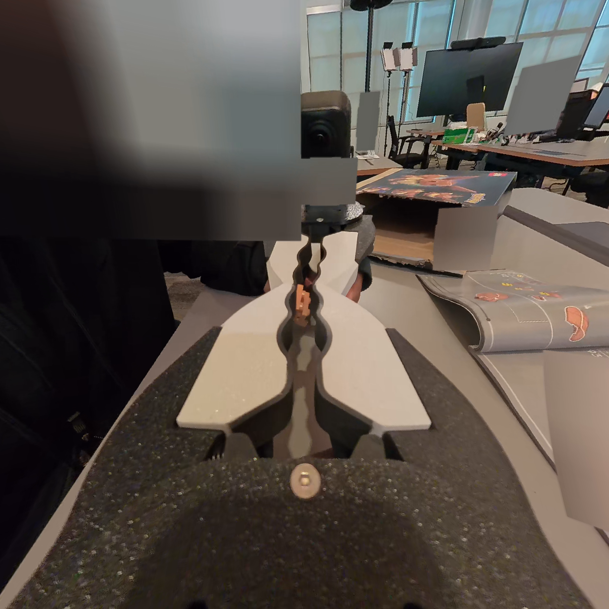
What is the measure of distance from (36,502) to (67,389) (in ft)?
0.30

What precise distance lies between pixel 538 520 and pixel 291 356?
0.20 m

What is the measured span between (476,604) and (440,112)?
5684mm

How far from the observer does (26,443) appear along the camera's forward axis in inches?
7.38

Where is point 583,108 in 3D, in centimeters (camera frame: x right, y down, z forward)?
(264.8, -186.3, 242.2)

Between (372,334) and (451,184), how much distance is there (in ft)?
1.67

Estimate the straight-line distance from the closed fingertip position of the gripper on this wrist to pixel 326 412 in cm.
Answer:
8.3

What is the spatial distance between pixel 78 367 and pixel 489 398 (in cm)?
34.9

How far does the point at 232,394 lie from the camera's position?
70 millimetres

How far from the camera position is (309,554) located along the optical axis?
4.1cm

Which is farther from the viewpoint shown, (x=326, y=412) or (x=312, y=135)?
(x=312, y=135)

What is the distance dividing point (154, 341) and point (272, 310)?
27.3 centimetres

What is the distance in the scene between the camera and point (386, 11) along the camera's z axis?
15.370ft

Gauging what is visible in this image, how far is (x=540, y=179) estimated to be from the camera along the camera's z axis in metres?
2.16

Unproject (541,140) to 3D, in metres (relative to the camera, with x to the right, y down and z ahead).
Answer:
(2.253, -1.552, 2.425)

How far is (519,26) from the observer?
15.063ft

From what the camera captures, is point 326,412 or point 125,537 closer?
point 125,537

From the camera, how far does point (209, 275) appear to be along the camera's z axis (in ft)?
1.22

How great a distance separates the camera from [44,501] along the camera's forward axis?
21.0 centimetres

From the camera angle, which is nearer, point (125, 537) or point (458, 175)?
point (125, 537)

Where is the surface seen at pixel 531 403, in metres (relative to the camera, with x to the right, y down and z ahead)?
(0.173, 0.075, 0.195)

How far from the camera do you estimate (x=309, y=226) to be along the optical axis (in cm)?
22.0

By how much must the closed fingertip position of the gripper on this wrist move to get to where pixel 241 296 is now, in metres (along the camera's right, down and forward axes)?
(-0.087, -0.002, 0.212)

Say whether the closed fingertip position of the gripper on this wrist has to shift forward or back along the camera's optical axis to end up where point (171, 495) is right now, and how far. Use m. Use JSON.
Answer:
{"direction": "back", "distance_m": 0.097}

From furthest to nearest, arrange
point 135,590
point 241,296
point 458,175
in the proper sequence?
point 458,175
point 241,296
point 135,590

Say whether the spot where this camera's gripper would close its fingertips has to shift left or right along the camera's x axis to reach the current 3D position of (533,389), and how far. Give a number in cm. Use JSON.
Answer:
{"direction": "right", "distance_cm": 18.3}

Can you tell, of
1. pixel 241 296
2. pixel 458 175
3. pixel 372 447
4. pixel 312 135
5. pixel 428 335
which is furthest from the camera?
pixel 458 175
